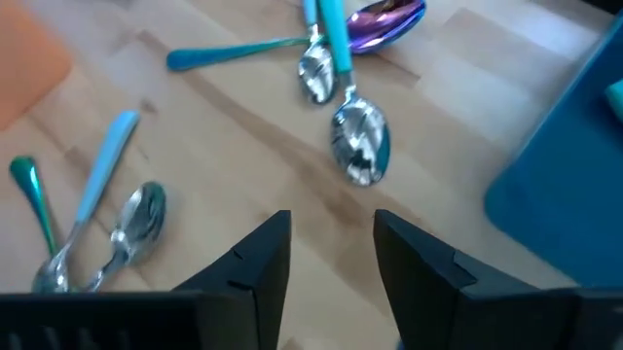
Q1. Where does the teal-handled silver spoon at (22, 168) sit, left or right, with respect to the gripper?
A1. left

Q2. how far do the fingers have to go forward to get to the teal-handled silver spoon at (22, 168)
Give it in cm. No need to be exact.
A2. 13 cm

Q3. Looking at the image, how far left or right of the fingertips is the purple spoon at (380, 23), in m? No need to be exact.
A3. right 0.04 m

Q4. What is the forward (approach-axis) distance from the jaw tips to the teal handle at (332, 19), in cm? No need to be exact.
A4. 17 cm

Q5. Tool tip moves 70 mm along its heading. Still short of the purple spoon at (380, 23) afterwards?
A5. yep

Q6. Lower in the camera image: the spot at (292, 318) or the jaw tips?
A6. the spot at (292, 318)

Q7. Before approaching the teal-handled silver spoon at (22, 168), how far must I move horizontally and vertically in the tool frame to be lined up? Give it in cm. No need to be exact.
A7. left 23 cm / down 3 cm

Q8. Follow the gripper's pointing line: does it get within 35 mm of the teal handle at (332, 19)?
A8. nope

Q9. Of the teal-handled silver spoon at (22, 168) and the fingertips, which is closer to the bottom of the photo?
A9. the fingertips

